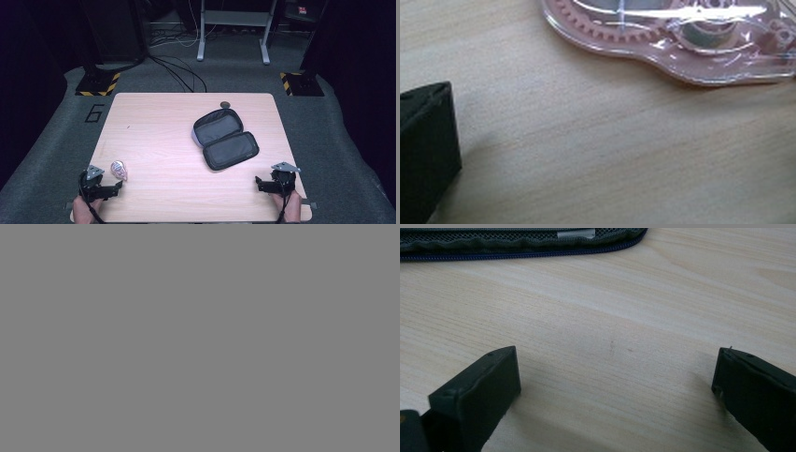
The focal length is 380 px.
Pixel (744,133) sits 10.3 cm from the camera.
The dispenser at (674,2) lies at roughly 10.2 cm from the camera.
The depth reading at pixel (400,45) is 11.6 cm.
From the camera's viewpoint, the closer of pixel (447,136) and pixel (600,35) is pixel (447,136).
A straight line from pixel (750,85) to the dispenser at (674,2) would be 3.3 cm long.
